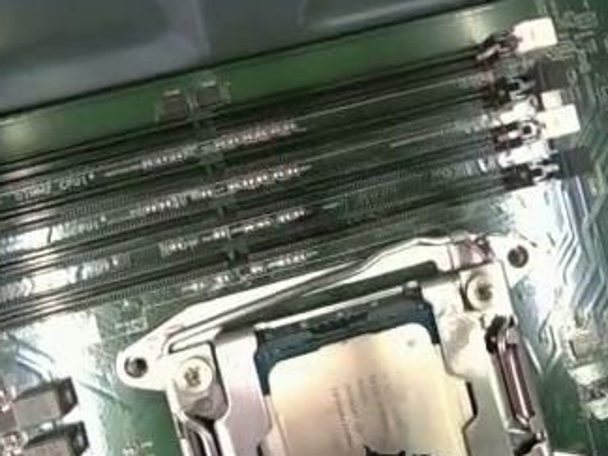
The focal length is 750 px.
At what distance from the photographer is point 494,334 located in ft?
0.585

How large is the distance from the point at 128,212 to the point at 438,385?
0.272 feet

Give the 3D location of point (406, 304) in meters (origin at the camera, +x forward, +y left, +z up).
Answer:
(0.177, -0.025, -0.018)

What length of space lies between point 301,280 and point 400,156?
3.8 centimetres

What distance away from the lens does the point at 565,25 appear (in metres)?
0.186

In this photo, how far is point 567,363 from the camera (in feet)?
0.606

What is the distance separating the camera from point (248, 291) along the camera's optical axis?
0.585 feet

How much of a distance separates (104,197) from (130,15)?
4.7 centimetres

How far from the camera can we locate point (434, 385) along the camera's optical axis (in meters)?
0.175

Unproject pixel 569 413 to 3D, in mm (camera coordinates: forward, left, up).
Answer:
(185, -67, -47)

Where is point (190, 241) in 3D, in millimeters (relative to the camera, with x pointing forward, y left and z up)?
(178, 26, -3)

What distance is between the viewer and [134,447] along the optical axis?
177 mm

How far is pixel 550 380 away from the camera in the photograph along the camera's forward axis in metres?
0.184

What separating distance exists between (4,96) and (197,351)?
0.238 ft

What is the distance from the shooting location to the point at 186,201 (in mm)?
177

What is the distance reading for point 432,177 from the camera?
18.1cm

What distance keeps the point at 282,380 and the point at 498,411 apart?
52 mm

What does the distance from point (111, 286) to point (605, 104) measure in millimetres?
131
